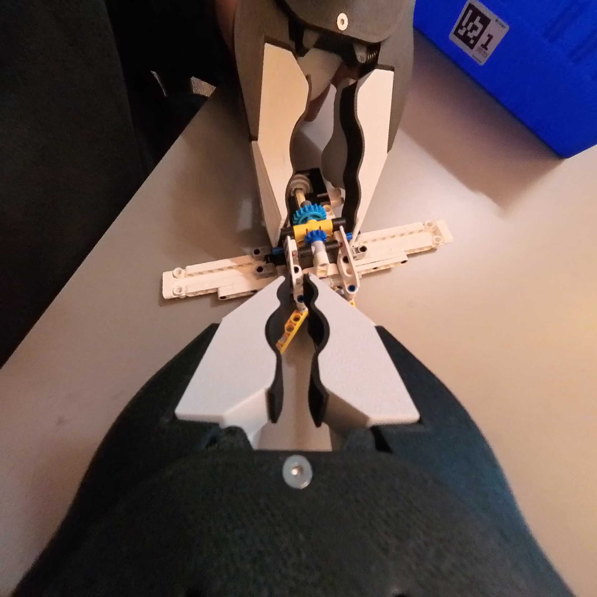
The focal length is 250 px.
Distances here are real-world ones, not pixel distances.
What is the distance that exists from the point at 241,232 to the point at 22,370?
0.661 ft

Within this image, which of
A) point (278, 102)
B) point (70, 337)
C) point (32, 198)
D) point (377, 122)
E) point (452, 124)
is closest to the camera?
point (278, 102)

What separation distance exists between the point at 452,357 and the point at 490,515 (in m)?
0.185

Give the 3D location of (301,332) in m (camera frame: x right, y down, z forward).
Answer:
(0.002, 0.028, 0.205)

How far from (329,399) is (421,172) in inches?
9.12

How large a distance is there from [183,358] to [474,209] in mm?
258

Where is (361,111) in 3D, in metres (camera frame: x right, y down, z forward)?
(0.036, -0.107, 0.143)

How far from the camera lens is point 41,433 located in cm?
19.1

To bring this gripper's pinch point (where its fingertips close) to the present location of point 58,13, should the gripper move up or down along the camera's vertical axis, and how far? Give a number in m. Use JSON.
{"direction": "up", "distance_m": 0.170}

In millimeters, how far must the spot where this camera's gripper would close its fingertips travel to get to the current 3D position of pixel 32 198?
200

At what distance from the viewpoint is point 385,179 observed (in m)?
0.221

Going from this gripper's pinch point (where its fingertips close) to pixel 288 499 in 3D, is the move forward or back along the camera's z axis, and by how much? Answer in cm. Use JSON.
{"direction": "back", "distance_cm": 10.7}

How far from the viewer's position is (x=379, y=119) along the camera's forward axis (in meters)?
0.148

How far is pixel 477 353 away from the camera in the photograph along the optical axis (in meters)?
0.208

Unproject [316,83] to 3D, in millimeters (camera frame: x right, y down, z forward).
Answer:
(11, -129, 150)

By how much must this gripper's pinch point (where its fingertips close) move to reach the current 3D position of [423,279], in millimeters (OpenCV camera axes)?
(107, -1, 61)

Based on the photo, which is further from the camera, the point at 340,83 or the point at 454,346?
the point at 454,346

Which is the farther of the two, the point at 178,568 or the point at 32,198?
the point at 32,198

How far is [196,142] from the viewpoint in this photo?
0.719ft

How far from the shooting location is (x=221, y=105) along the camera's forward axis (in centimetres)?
22.3

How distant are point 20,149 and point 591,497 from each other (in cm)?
49.3

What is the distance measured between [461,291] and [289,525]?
0.225m

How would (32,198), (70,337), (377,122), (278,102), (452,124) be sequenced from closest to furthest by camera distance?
(278,102) → (377,122) → (32,198) → (70,337) → (452,124)

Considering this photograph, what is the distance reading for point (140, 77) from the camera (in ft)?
0.874

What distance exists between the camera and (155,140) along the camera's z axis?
27.4 cm

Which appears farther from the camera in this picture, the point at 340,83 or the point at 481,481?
the point at 340,83

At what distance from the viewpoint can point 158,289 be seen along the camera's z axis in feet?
0.673
